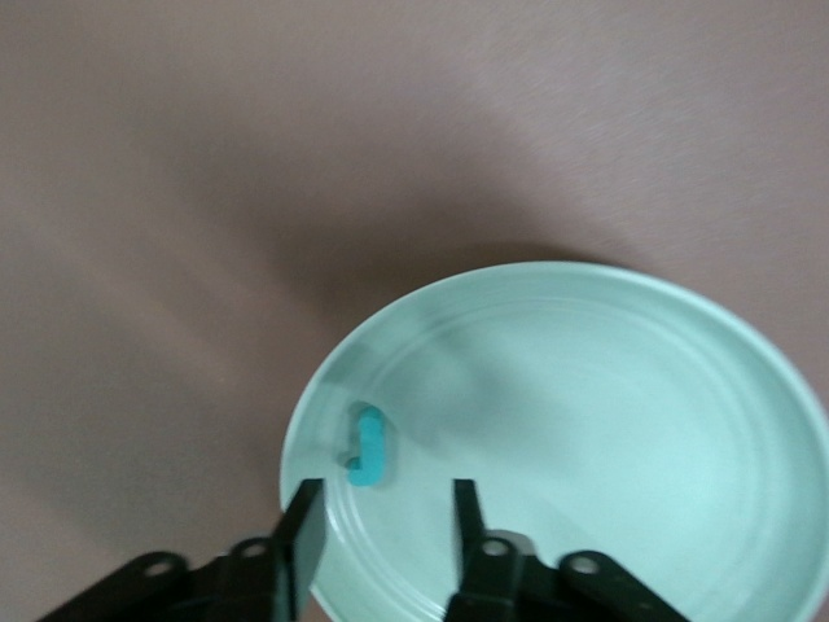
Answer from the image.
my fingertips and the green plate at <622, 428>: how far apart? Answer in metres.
0.093 metres

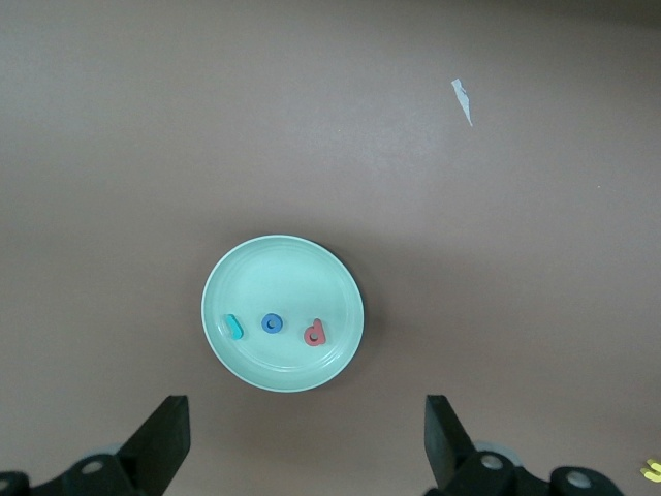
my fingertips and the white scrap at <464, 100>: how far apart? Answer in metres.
0.399 metres

